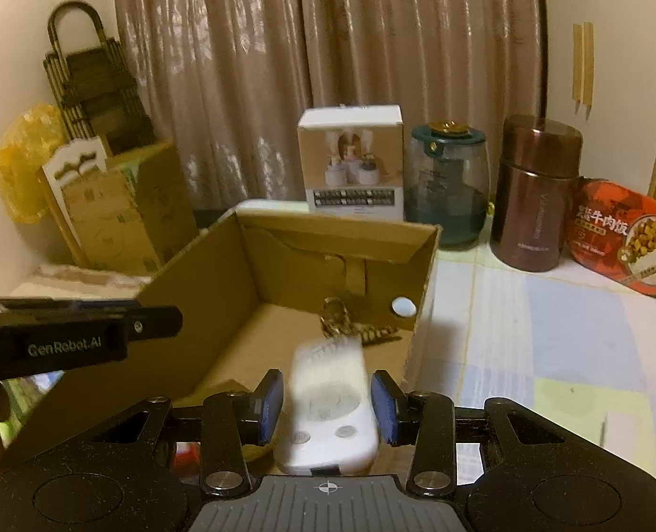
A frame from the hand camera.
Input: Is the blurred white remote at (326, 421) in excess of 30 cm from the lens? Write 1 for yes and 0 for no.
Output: 0
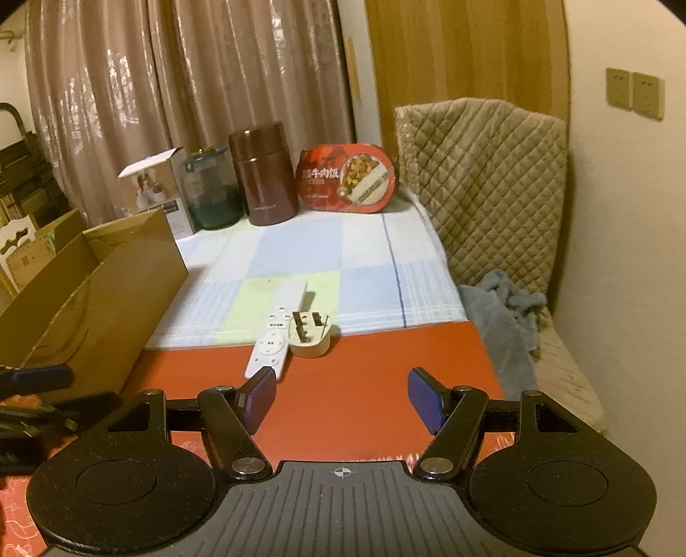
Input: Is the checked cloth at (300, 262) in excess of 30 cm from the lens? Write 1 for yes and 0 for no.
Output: 1
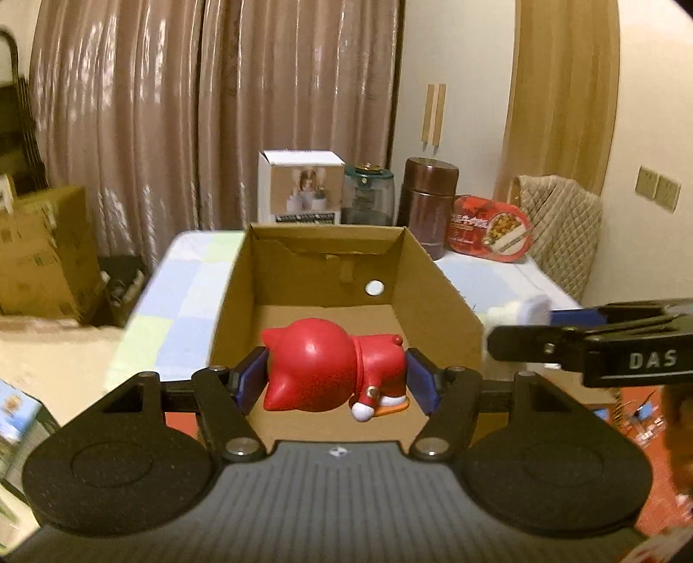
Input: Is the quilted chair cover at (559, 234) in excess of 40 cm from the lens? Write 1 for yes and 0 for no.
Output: 1
